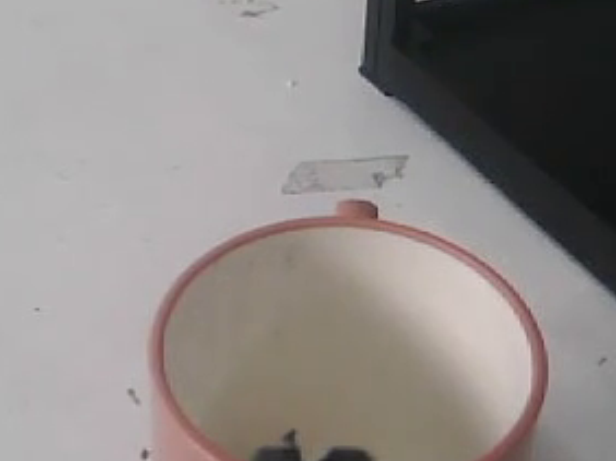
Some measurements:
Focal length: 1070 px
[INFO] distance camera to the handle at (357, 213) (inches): 10.7
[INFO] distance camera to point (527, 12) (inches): 19.6
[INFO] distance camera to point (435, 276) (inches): 9.7
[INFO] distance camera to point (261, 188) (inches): 16.2
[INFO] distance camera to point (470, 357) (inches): 9.8
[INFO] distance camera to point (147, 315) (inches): 13.8
